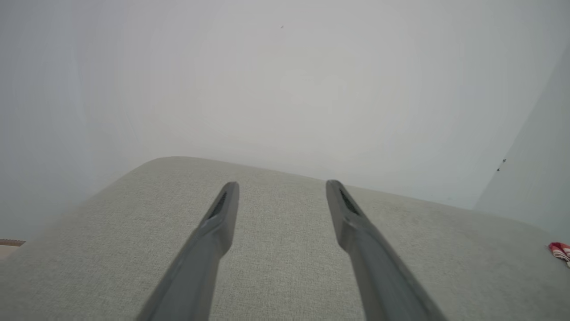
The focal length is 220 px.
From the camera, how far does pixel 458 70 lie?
593 mm

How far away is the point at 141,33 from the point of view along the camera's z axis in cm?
57.2

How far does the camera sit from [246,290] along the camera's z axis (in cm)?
24.2

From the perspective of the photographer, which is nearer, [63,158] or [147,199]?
[147,199]

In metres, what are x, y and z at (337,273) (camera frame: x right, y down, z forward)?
(0.067, 0.155, 0.278)

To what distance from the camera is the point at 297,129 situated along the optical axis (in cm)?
67.1

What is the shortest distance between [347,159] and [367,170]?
3.13 inches

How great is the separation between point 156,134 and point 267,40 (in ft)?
1.478

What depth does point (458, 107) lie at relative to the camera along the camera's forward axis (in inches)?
25.00

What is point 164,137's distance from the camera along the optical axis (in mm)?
696

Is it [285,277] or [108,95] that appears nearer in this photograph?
[285,277]

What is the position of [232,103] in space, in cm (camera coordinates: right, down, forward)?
(-15.5, -14.3, 64.9)

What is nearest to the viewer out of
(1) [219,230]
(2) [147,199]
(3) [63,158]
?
(1) [219,230]

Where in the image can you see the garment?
(559, 251)

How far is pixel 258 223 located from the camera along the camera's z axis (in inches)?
13.45

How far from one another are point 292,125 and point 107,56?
55.9 cm

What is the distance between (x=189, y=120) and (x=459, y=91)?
0.795 metres

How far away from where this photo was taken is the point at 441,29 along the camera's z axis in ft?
1.784
